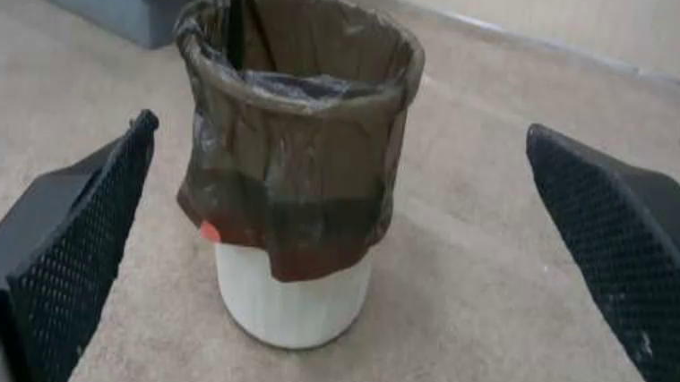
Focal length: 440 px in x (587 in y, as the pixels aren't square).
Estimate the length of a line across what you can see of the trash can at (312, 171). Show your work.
Physical size: about 20.0 cm
Opposite edges: (192, 145), (393, 189)
Size in pixels = sqrt((393 - 192)^2 + (189 - 145)^2) = 206 px
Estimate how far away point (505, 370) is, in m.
0.495
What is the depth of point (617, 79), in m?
1.178
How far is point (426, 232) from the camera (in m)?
0.663
